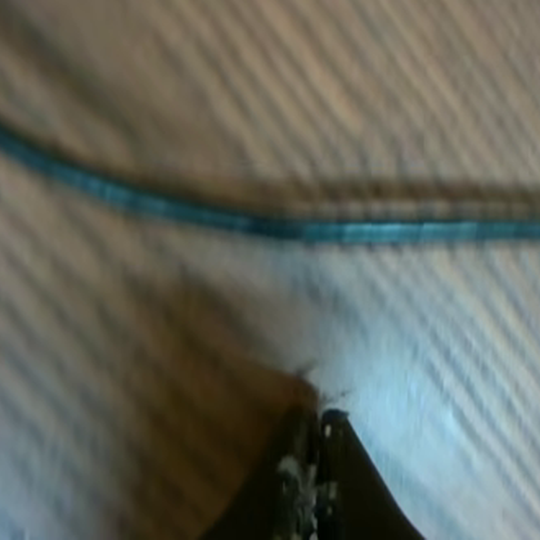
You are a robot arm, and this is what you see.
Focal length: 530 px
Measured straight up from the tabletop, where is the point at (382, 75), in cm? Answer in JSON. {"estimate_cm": 0.0}
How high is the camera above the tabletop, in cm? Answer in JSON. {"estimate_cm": 10.0}
